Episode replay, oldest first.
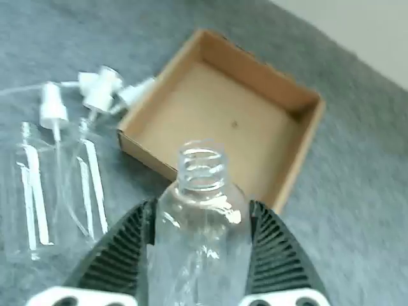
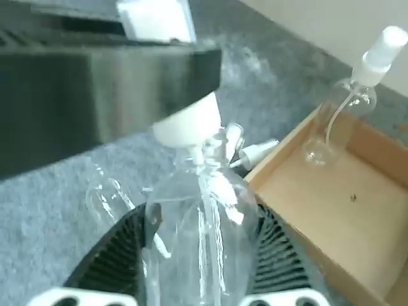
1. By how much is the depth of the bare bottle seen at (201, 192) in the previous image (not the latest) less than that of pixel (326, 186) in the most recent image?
0.172 metres
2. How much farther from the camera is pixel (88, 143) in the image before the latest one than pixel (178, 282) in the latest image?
0.165 metres
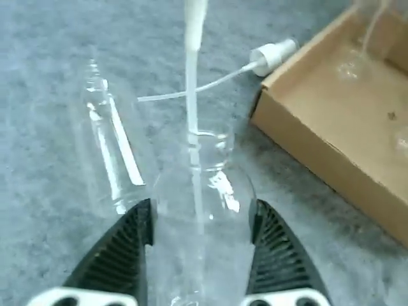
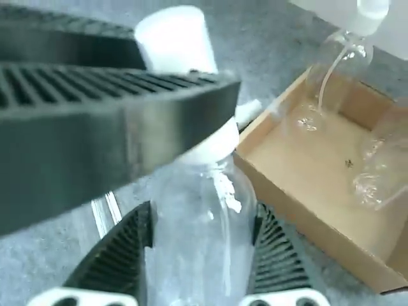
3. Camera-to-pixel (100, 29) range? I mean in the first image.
about 0.328 metres
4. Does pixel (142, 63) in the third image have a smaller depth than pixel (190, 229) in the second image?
no
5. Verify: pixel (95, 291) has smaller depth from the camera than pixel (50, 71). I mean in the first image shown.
yes
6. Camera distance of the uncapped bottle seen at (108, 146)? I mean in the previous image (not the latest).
about 0.202 metres
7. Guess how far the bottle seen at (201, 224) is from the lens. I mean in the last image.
about 0.104 metres
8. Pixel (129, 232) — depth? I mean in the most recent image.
about 0.097 metres
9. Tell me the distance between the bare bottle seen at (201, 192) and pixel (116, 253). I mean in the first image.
about 0.043 metres
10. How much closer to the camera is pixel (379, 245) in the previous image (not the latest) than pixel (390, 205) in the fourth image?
0.069 metres
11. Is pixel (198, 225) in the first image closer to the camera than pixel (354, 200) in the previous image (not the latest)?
yes
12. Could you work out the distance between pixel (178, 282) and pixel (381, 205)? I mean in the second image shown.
about 0.254 metres
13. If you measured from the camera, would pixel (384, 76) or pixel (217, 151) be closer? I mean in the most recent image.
pixel (217, 151)
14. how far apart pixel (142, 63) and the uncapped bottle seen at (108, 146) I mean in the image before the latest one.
about 0.081 metres
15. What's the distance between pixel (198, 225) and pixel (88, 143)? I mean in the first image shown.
about 0.191 metres
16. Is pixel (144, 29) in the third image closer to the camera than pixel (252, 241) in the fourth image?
no
